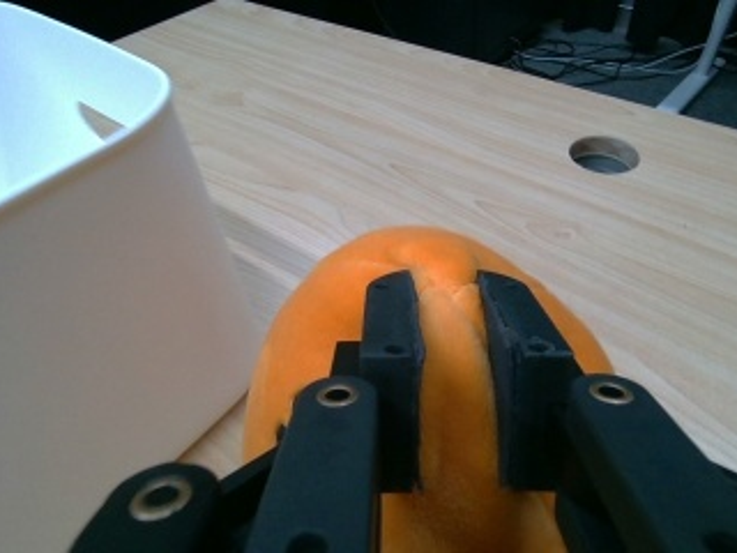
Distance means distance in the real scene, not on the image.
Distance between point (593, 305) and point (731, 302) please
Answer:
Estimated: 7.5 centimeters.
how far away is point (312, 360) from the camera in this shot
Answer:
10.9 centimeters, roughly.
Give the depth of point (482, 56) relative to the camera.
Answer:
Close to 166.1 centimeters.
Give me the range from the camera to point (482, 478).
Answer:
8.1 centimeters or so.
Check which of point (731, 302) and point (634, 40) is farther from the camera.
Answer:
Point (634, 40), by depth.
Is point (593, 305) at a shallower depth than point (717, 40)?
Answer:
yes
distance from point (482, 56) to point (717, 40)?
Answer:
Close to 77.2 centimeters.
